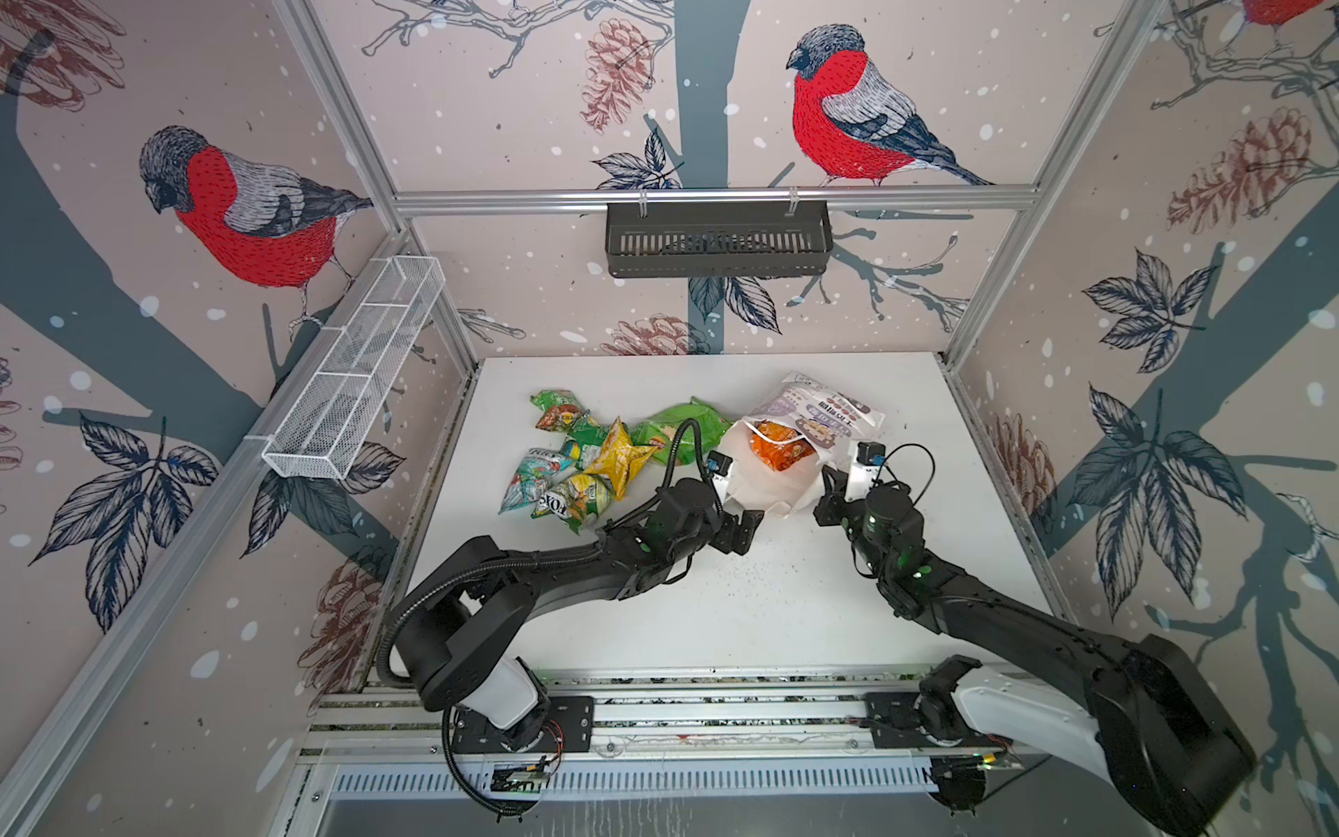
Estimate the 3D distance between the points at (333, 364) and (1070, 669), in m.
0.961
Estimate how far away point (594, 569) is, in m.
0.563
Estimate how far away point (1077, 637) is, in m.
0.480
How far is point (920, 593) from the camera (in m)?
0.608
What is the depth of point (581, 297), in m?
1.137
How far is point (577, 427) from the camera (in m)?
1.032
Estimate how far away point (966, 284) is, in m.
1.117
